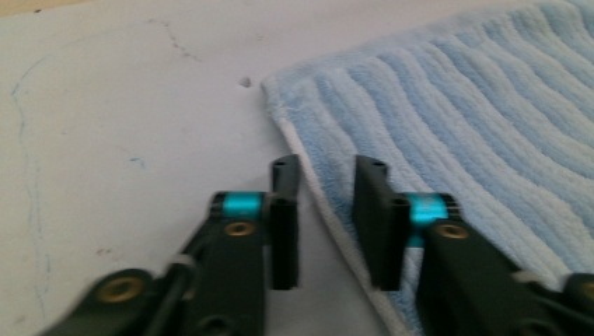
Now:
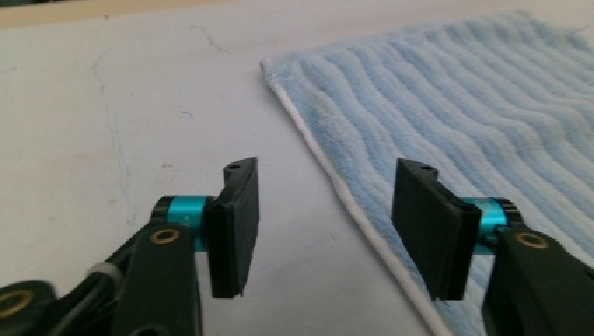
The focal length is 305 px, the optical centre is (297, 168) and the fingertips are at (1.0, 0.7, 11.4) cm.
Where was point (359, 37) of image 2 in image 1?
[393, 33]
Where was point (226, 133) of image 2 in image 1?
[190, 192]
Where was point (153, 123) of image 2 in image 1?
[88, 180]
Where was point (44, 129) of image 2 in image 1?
out of view
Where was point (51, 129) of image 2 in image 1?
out of view
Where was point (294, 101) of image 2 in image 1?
[306, 145]
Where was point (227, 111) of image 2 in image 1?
[194, 155]
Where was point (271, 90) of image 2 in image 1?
[275, 126]
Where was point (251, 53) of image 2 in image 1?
[229, 60]
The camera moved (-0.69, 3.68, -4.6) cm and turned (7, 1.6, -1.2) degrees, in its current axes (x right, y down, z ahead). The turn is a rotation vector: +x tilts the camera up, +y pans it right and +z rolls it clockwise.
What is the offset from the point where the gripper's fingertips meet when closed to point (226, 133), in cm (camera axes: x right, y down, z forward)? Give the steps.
In image 1: (190, 192)
Lens distortion: small
Without the rotation = (190, 192) rotated by (-7, -1.6, 1.2) degrees = (178, 228)
Parallax in y = 228 - 133 = 95 px
Pixels from centre = 228 - 168 = 60 px
Depth = (focal length * move down - pixels from centre * move ahead) / parallax = (305 * 3.68 - 60 * (-4.6)) / 95 = (1122.4 - (-276)) / 95 = 1398.4 / 95 = 14.7 cm
Right of the camera = (x - centre x) * depth / focal length = (226 - 297) * 14.7 / 305 = -3.4 cm
Down from the camera = (y - centre y) * depth / focal length = (133 - 168) * 14.7 / 305 = -1.7 cm
Offset = (right, down, depth) - fingertips = (-3.4, -1.7, 14.7) - (1.0, 0.7, 11.4) = (-4.4, -2.4, 3.3) cm
Between the fingers? no
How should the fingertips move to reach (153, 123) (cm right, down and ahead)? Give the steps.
In image 1: (88, 180)
Lens distortion: small
Without the rotation = (88, 180) rotated by (-7, -1.6, 1.2) degrees = (72, 214)
Parallax in y = 214 - 123 = 91 px
Pixels from centre = 214 - 168 = 46 px
Depth = (focal length * move down - pixels from centre * move ahead) / parallax = (305 * 3.68 - 46 * (-4.6)) / 91 = (1122.4 - (-211.6)) / 91 = 1334 / 91 = 14.7 cm
Right of the camera = (x - centre x) * depth / focal length = (153 - 297) * 14.7 / 305 = -6.9 cm
Down from the camera = (y - centre y) * depth / focal length = (123 - 168) * 14.7 / 305 = -2.2 cm
Offset = (right, down, depth) - fingertips = (-6.9, -2.2, 14.7) - (1.0, 0.7, 11.4) = (-7.9, -2.9, 3.3) cm
Between the fingers? no
